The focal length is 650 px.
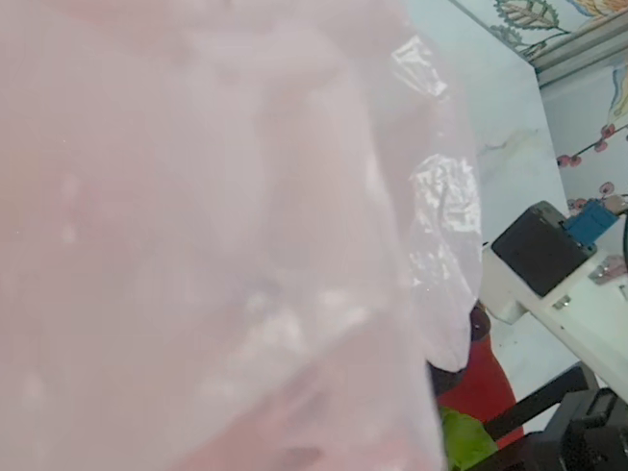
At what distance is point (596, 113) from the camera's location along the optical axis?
2.910ft

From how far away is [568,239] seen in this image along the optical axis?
0.31 metres

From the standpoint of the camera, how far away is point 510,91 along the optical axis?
2.502 feet

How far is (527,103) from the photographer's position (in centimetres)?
79.5

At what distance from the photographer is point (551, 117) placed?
92.3 cm
